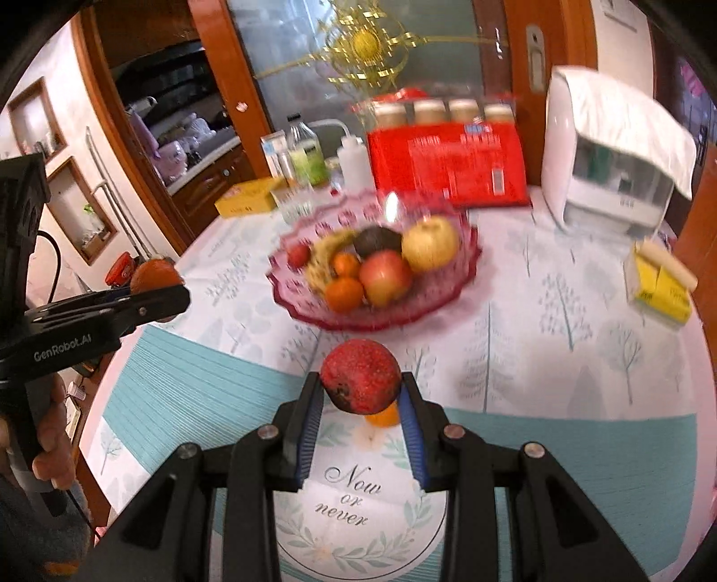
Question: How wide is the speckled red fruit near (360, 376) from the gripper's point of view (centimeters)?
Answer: About 3.2 cm, judging by the image.

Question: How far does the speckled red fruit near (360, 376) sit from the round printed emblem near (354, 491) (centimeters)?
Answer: Around 19.6 cm, point to point.

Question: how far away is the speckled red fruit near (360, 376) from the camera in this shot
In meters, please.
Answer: Looks like 0.105 m.

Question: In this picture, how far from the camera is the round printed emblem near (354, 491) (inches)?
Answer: Roughly 8.9 in from the viewpoint.

